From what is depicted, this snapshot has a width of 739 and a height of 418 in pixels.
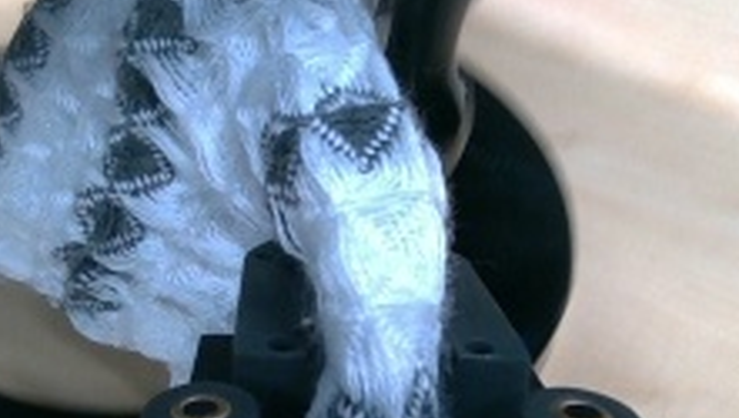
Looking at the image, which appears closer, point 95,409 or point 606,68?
point 95,409

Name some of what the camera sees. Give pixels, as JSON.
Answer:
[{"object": "white-and-black cloth", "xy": [208, 125]}]

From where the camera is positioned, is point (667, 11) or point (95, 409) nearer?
point (95, 409)

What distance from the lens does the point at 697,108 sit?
1.053 ft

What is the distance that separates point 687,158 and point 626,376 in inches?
4.58

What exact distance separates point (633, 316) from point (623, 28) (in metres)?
0.189

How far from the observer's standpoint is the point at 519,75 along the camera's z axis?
0.330 m

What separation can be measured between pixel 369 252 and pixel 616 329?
6.49 inches

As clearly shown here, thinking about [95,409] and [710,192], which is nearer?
[95,409]

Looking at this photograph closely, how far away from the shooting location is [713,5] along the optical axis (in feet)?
1.304

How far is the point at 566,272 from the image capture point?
0.778 ft

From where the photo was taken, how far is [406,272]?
0.258 feet

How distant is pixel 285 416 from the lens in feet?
0.253

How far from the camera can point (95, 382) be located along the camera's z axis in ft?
0.619

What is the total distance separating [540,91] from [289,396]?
0.265 meters

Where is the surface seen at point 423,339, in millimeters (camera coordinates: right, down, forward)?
(5, 14, 76)

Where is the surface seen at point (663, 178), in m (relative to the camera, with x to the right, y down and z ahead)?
(0.107, -0.010, 0.282)

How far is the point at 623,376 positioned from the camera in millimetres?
209
